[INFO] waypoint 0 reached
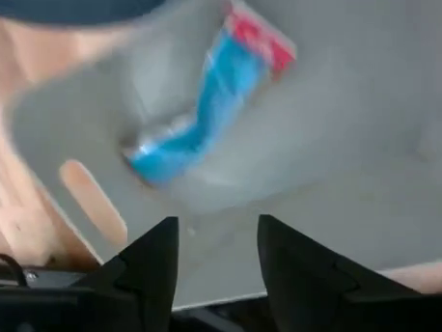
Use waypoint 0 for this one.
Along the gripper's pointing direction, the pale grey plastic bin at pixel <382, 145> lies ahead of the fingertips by 0.083 metres.
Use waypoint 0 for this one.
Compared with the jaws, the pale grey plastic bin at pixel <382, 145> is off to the right.
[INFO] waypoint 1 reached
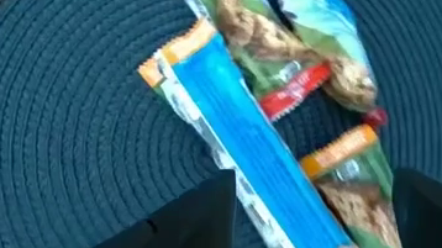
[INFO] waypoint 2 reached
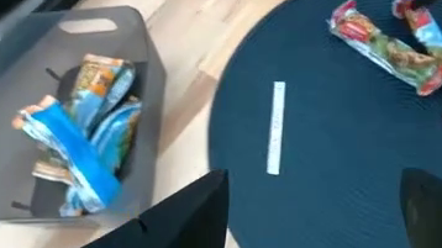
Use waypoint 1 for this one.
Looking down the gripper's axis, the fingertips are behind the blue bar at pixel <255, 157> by 0.065 metres.
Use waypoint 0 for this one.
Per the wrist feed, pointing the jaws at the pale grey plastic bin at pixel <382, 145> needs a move up.
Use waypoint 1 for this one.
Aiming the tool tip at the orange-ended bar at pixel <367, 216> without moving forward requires 0.031 metres to the right and 0.054 metres down.
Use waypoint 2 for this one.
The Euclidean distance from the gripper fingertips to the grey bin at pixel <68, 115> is 0.329 metres.
